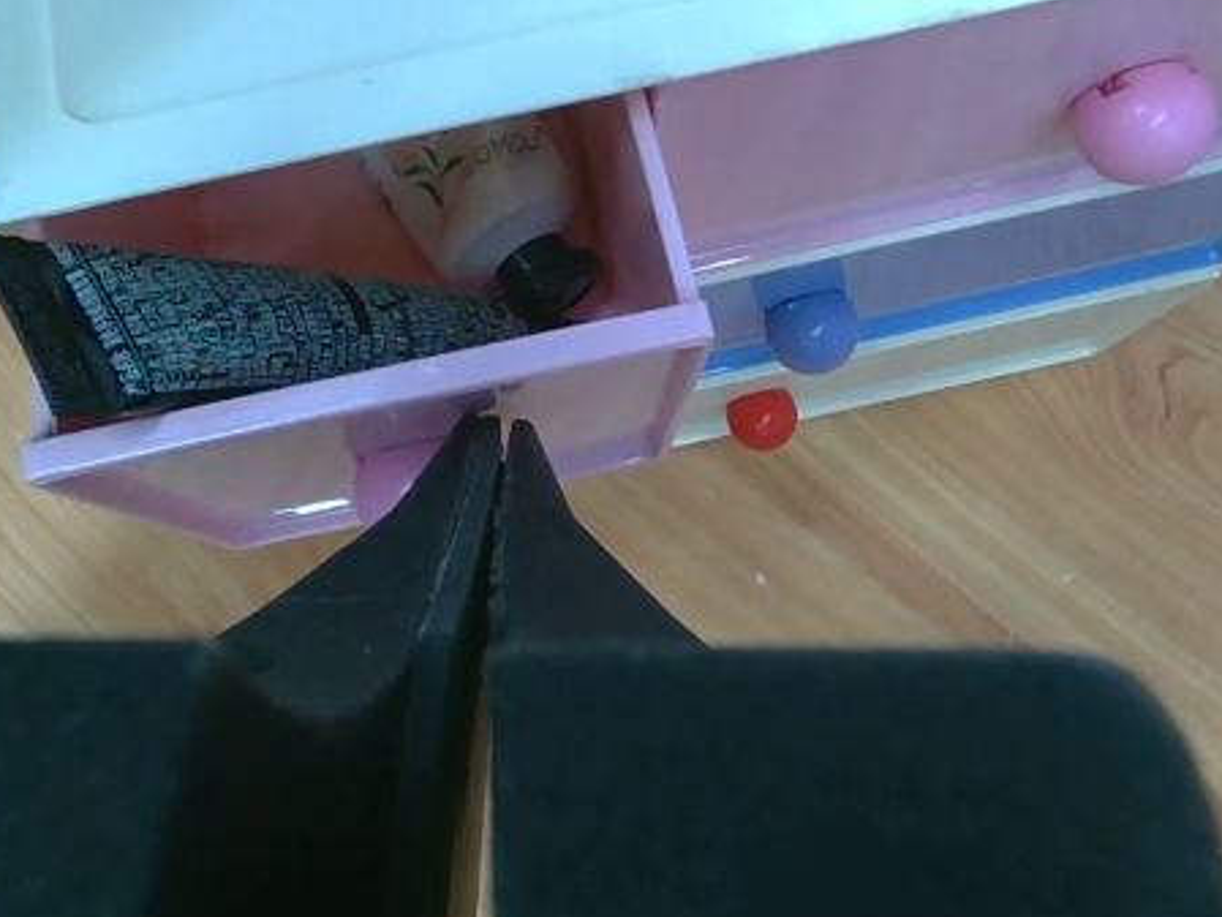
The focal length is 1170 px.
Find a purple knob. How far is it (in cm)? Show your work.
Position in the image: (812, 319)
Edge pixels: (770, 348), (857, 319)
Size in the image = √((857 - 770)² + (348 - 319)²) = 92 px
Real size ≈ 1.9 cm
Distance = focal length · real size / size in the image = 1170 · 1.9 / 92 = 24.2 cm
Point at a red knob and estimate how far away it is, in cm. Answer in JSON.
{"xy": [766, 414], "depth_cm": 31.3}
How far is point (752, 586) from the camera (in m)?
0.344
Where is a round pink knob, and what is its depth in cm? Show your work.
Position in the image: (1149, 112)
Edge pixels: (1080, 141), (1214, 108)
Size in the image = √((1214 - 1080)² + (141 - 108)²) = 138 px
Real size ≈ 1.9 cm
Distance = focal length · real size / size in the image = 1170 · 1.9 / 138 = 16.1 cm
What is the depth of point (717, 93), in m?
0.147
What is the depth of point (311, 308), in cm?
13.7
